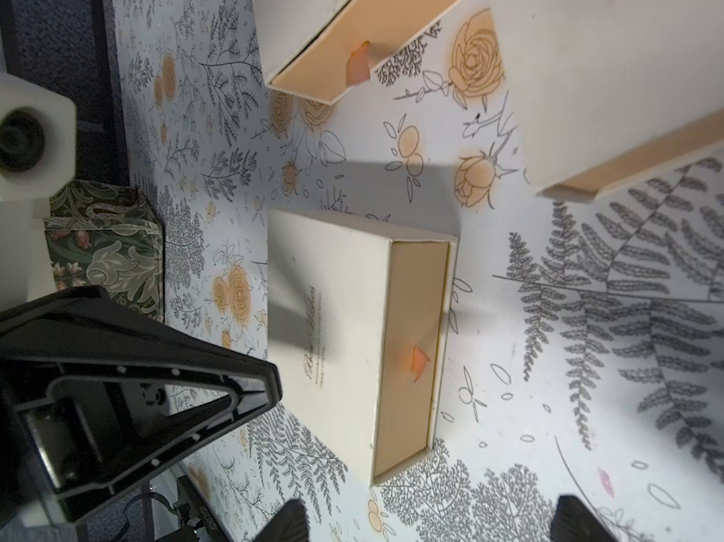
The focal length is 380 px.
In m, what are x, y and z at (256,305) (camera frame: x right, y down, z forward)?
(-0.075, 0.025, 0.300)

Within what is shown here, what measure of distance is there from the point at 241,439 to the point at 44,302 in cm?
22.5

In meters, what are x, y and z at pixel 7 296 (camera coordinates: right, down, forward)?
(-0.124, 0.009, 0.161)

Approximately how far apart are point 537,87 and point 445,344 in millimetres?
99

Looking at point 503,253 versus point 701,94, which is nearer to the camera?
point 701,94

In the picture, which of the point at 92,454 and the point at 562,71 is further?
the point at 92,454

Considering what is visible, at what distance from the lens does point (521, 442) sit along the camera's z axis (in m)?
0.129

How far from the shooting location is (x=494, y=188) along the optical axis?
0.439ft

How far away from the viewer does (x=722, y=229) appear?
82mm

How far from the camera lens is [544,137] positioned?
3.29 inches

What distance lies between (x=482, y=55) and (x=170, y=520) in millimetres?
583

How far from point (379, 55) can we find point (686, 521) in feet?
0.610

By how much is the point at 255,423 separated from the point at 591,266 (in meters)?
0.288

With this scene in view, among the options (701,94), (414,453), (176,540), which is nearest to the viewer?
(701,94)

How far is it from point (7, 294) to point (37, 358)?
0.044m

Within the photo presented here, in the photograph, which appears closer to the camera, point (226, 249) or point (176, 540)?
point (226, 249)

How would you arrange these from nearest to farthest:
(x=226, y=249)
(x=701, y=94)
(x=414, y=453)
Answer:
(x=701, y=94)
(x=414, y=453)
(x=226, y=249)

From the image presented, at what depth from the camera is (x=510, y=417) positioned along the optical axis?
13.3cm

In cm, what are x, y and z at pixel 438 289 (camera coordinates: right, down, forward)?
(3.0, 0.7, 14.6)

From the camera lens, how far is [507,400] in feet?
0.438

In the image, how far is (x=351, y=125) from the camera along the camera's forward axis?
0.196 meters

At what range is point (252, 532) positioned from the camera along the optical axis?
0.352 metres

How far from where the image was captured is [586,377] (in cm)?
11.0
